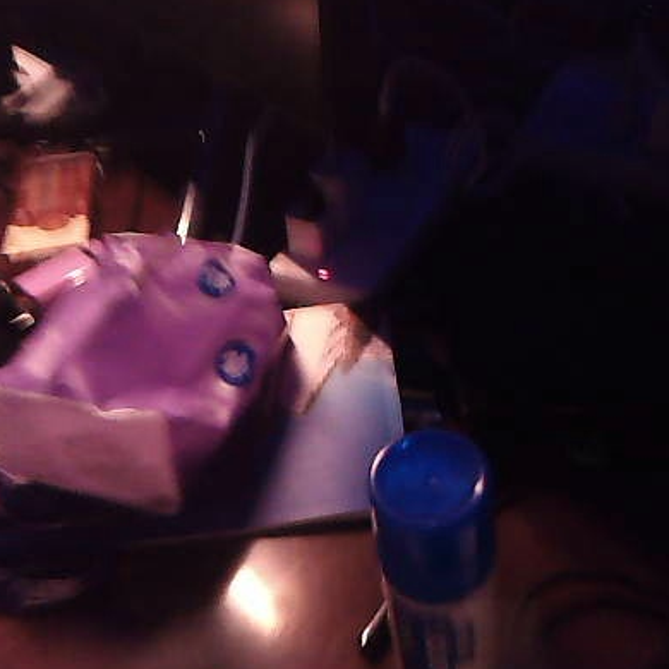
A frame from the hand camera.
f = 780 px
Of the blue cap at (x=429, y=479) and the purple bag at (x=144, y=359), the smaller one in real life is the blue cap.
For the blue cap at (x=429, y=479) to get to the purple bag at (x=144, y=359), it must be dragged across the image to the left.
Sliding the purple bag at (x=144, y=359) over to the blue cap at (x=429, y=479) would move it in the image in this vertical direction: down.
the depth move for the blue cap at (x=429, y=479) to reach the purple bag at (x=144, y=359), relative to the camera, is farther
